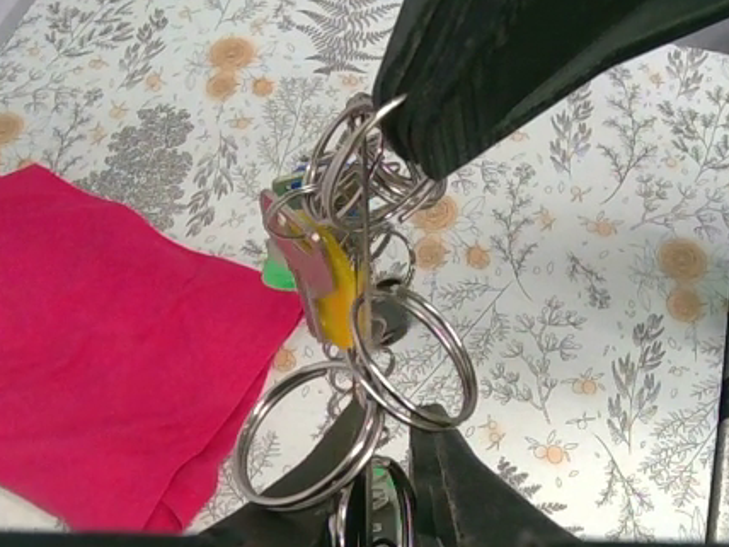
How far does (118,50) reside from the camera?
67.6 cm

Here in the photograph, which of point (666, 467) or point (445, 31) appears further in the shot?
point (666, 467)

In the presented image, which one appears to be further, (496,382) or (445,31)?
(496,382)

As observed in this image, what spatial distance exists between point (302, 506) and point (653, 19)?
0.264ft

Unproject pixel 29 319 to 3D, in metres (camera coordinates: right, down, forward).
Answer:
(-0.253, 0.036, 0.514)

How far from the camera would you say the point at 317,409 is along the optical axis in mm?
478

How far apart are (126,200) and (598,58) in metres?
0.547

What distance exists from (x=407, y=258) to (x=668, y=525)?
27.3 centimetres

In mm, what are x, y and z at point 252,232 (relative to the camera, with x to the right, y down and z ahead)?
(-91, -32, 559)

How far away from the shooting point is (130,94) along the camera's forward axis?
2.119 feet

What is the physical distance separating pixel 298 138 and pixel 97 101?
0.198 m

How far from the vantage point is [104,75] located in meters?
0.660

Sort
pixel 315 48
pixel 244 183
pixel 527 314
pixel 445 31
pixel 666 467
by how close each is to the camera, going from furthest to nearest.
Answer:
1. pixel 315 48
2. pixel 244 183
3. pixel 527 314
4. pixel 666 467
5. pixel 445 31

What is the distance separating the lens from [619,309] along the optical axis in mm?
499

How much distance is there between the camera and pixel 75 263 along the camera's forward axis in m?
0.535

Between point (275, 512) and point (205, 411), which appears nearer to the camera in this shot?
point (275, 512)

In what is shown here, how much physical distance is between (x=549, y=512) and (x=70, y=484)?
32.6 centimetres

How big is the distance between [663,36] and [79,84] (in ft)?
2.166

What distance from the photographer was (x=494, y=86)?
83mm

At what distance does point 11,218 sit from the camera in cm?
56.1

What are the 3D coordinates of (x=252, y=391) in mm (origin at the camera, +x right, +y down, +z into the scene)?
(-81, 86, 482)

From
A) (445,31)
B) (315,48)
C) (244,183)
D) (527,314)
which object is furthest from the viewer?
(315,48)

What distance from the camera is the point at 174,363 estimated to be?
48.5 centimetres
